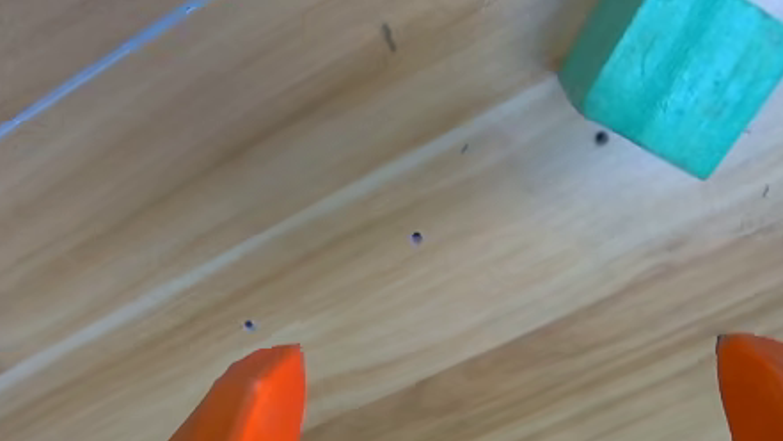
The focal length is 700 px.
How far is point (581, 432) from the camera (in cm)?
28.2
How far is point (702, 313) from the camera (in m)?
0.253
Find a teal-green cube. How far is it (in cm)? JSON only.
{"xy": [679, 56], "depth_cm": 16.5}
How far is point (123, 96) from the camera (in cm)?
20.6
